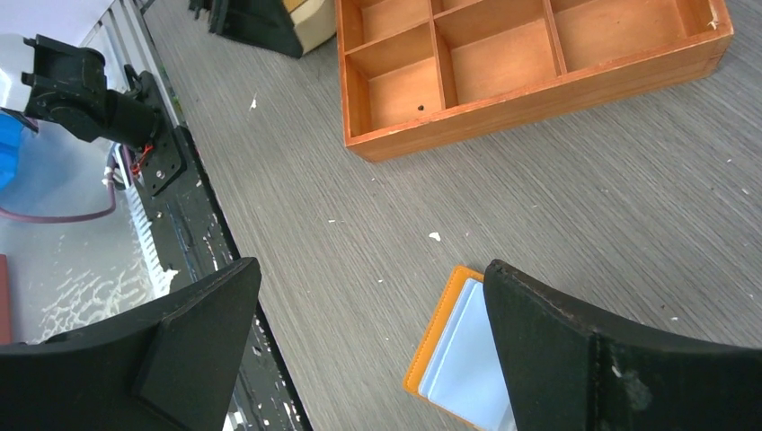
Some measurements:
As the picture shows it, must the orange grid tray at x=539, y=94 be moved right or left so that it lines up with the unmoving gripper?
left
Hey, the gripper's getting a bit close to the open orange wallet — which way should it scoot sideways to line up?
right
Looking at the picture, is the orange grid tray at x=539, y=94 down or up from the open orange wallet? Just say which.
up
